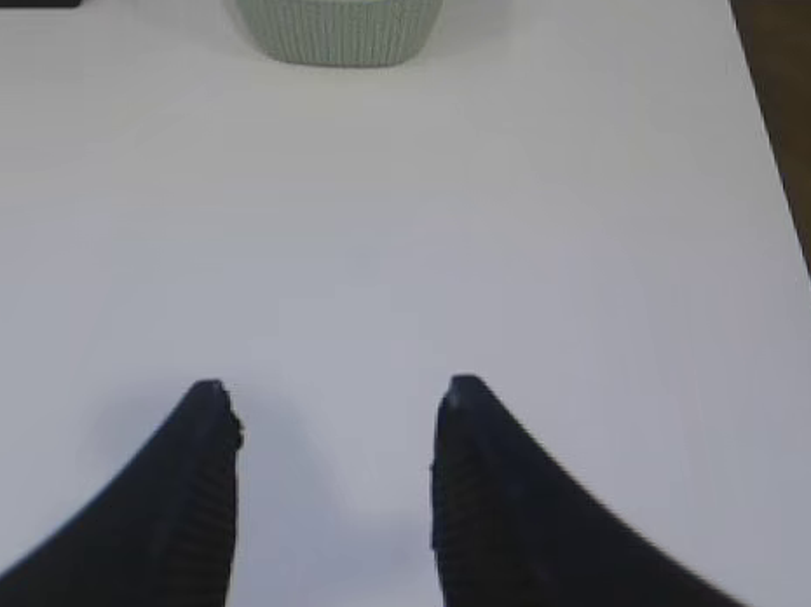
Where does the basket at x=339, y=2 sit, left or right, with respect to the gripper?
right

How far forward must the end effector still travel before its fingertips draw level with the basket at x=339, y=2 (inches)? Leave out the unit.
17

